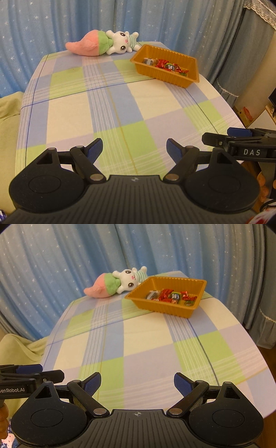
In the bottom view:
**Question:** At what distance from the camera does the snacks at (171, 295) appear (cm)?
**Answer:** The snacks at (171, 295) sits about 48.0 centimeters away.

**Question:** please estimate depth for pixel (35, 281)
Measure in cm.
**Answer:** Somewhere near 69.6 centimeters.

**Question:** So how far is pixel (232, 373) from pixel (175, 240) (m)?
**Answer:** Estimated: 0.874 meters.

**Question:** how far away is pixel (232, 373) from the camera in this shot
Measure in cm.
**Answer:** Around 24.0 centimeters.

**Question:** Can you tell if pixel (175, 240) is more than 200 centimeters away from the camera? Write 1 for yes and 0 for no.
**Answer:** 0

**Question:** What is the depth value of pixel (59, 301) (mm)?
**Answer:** The depth is 884 millimeters.

